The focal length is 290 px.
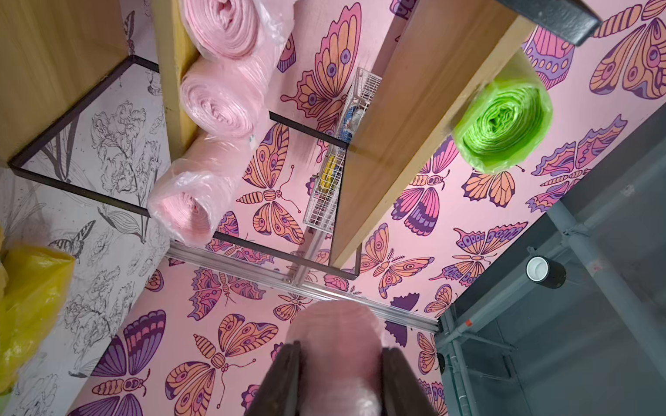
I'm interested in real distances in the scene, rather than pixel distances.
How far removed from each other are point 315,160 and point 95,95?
1.431 feet

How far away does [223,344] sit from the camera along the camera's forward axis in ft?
2.66

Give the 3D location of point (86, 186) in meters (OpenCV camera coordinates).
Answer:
(-0.348, -0.029, 0.426)

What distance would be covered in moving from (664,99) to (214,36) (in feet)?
2.87

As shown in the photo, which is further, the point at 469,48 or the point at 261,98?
the point at 261,98

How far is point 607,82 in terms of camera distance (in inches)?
22.27

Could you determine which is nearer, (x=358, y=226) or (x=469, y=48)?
(x=469, y=48)

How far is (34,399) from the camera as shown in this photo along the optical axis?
47.5 centimetres

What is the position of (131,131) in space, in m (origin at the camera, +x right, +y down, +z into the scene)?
(-0.332, -0.120, 0.493)

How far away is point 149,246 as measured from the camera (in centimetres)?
74.0

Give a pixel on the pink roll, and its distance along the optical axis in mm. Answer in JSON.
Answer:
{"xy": [336, 393], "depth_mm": 74}

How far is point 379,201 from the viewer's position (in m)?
0.25

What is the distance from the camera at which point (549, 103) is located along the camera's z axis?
0.16m

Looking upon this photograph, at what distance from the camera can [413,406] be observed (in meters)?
0.07

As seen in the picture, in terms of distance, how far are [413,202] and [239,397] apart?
2.090 feet

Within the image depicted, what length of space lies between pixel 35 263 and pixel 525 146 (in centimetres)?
47.2

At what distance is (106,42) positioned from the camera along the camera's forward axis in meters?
0.36

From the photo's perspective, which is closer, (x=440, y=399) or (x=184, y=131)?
(x=184, y=131)
